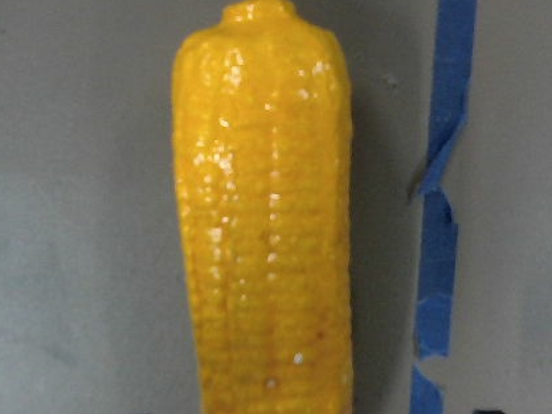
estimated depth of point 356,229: 17.0 cm
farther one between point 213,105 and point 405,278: point 405,278
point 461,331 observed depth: 17.4 cm
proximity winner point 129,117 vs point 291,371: point 291,371
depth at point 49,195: 17.0 cm
